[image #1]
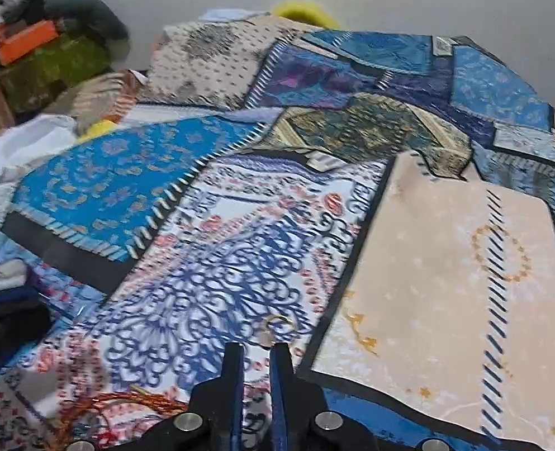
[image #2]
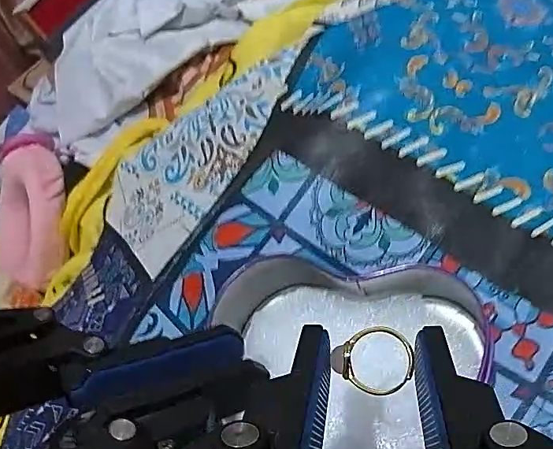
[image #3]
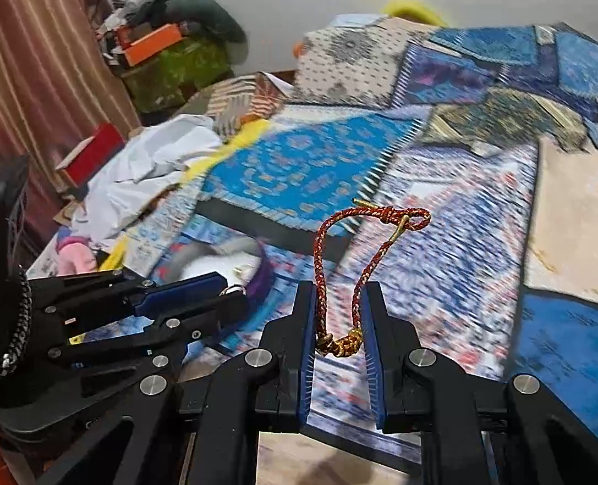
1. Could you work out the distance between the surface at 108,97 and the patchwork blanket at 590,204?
It's about 200.8 cm.
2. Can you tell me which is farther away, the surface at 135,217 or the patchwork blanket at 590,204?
I'd go with the surface at 135,217.
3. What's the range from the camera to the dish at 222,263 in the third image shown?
Estimated at 31.3 cm.
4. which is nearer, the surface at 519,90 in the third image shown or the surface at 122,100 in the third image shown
The surface at 519,90 in the third image shown, it seems.
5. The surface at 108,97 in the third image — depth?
153.5 cm from the camera.
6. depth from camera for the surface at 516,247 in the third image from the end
That's 22.5 cm.
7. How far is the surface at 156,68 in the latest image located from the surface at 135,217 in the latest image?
The distance is about 104.3 cm.
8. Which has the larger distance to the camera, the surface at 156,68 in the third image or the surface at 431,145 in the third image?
It's the surface at 156,68 in the third image.
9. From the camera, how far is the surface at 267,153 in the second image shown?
The camera is 25.3 cm from the surface at 267,153 in the second image shown.
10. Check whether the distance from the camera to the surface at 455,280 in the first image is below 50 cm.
Yes.
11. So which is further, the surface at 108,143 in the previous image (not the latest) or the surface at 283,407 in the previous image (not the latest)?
The surface at 108,143 in the previous image (not the latest) sits farther back.
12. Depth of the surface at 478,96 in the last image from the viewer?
Somewhere near 42.9 cm.
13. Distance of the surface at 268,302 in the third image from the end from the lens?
It's 17.5 cm away.
